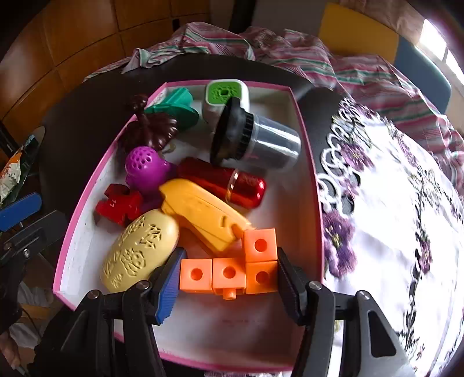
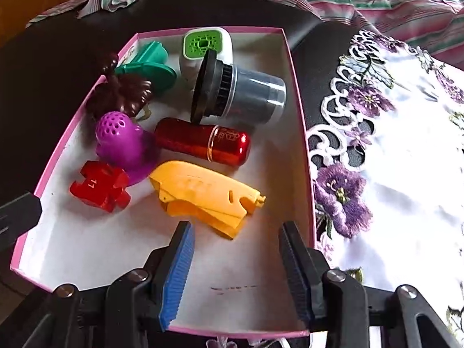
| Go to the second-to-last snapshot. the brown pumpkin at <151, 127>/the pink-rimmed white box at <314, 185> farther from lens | brown pumpkin |
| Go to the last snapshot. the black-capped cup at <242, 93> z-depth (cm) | 17 |
